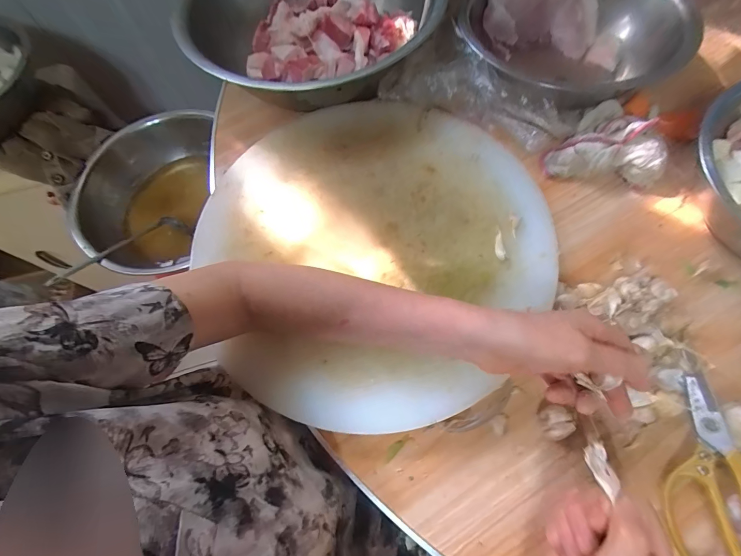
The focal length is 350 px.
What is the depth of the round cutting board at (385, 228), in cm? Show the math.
Edges: (191, 261), (558, 261)
Physical size ≈ 43.2 cm
Size in the image = 558 - 191 = 367 px
Depth = focal length * physical size / size in the image = 350 * 43.2 / 367 = 41.2 cm
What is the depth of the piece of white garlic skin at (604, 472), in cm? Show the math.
Edges: (589, 443), (616, 500)
Physical size ≈ 4.8 cm
Size in the image = sqrt((616 - 589)^2 + (500 - 443)^2) = 63 px
Depth = focal length * physical size / size in the image = 350 * 4.8 / 63 = 26.7 cm
